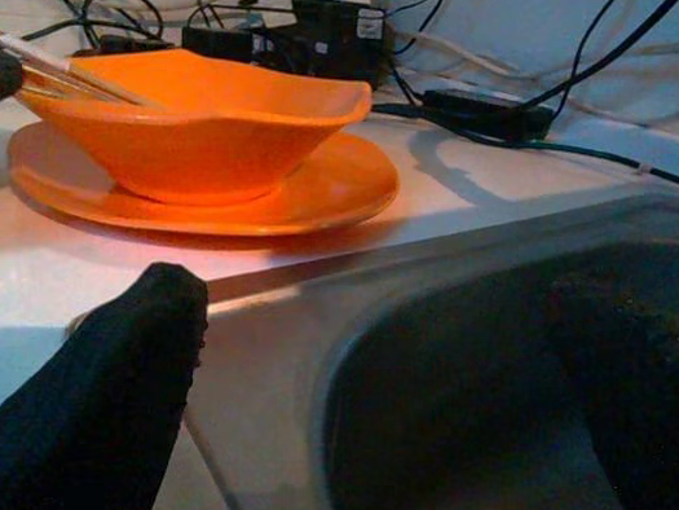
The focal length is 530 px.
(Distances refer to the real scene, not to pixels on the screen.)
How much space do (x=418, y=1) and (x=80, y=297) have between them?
1.958 ft

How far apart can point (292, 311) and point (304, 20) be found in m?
0.551

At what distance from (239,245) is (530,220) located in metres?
0.179

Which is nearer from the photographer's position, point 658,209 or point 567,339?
point 567,339

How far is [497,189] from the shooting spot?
0.374m

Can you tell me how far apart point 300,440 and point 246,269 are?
0.101 meters

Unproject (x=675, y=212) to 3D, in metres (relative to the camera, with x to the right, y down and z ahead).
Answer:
(0.236, -0.030, 0.356)

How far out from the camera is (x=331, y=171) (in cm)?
33.2

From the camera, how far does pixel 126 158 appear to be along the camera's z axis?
0.227 m

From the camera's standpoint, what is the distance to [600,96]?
1.579 ft

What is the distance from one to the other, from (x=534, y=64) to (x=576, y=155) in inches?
4.65

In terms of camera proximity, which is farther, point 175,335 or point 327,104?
point 327,104

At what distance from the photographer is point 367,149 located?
1.155ft

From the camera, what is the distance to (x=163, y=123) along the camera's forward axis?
7.63 inches

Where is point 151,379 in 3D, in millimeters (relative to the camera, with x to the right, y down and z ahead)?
(-28, 18, 77)

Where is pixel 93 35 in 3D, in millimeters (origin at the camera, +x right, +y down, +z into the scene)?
(-308, -276, 657)

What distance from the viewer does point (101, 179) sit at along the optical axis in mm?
281

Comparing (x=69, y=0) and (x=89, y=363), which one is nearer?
(x=89, y=363)

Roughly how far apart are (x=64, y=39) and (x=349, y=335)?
655 millimetres

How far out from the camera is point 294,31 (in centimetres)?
65.7

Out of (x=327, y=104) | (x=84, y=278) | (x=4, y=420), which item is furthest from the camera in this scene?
(x=327, y=104)

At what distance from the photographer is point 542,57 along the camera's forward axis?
0.517 meters

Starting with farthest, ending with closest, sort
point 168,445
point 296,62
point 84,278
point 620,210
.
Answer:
point 296,62
point 620,210
point 84,278
point 168,445
